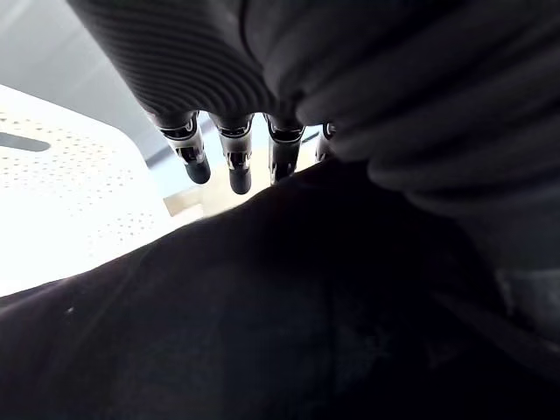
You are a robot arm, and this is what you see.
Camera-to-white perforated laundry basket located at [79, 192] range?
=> Depth: 305 mm.
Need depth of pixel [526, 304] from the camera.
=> Estimated at 68 mm.
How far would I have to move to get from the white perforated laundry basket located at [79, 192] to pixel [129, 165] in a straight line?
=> 66 mm or so.
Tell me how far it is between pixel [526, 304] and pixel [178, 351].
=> Best guess: 96 mm.
